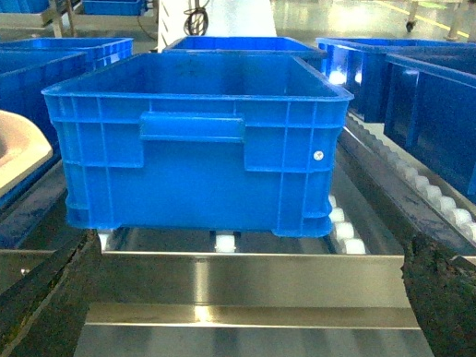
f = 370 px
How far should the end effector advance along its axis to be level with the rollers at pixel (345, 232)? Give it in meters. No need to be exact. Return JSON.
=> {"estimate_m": 0.25}
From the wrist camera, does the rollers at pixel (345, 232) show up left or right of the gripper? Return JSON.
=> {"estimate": "right"}
